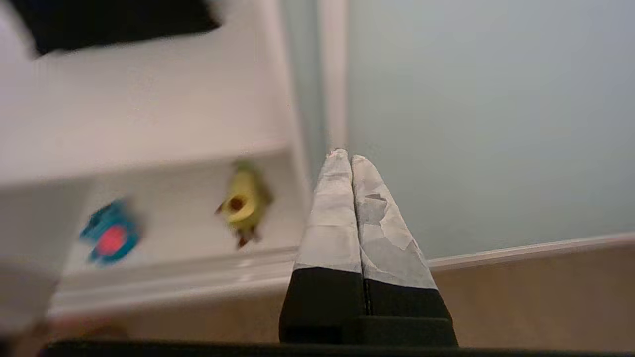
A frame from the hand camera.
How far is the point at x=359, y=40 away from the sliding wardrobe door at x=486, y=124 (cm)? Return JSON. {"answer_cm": 25.7}
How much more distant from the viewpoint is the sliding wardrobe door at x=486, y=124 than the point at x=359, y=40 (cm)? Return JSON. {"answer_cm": 12.7}
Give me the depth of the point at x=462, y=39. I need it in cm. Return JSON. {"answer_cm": 37.6}
